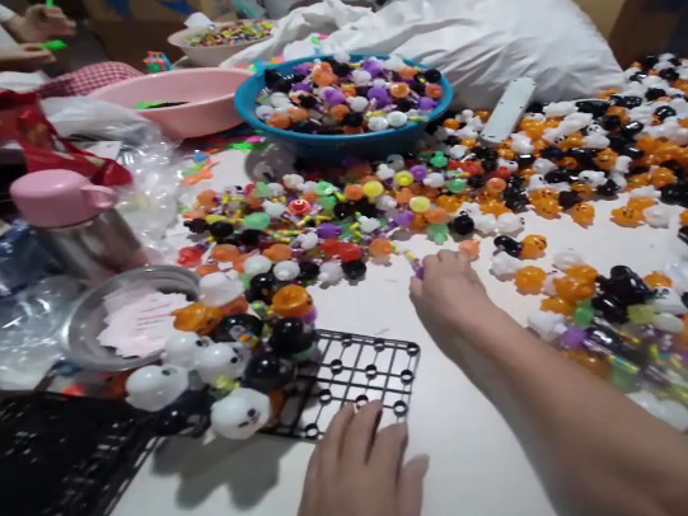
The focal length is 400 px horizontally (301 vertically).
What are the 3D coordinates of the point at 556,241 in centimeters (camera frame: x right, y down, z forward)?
(32.6, -3.0, 58.6)

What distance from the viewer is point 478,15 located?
2.269ft

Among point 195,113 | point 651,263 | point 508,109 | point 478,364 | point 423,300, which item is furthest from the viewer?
point 195,113

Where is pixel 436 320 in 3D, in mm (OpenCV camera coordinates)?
(103, 89, 458)

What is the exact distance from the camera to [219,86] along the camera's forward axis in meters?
0.96

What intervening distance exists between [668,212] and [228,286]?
0.65 metres

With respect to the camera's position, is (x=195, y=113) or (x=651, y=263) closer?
(x=651, y=263)

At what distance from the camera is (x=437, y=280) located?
468mm

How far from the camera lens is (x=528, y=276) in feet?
1.67

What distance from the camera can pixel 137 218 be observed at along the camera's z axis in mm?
603

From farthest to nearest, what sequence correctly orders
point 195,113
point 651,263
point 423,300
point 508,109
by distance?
point 195,113, point 508,109, point 651,263, point 423,300

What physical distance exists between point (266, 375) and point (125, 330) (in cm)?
22.6

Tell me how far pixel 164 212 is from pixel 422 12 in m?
0.97

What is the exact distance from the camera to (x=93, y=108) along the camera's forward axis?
0.67 meters

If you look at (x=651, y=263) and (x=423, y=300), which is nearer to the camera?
(x=423, y=300)

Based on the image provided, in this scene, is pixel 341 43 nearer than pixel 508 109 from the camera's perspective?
No

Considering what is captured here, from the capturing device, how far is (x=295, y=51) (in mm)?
1164

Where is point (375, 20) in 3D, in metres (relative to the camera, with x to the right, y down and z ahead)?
(0.082, -0.920, 1.027)

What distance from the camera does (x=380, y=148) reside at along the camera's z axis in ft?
2.17

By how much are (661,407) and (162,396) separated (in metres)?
0.43

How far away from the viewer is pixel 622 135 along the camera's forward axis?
0.63m

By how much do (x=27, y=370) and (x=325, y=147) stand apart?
509 millimetres

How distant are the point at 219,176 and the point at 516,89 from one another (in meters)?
0.62
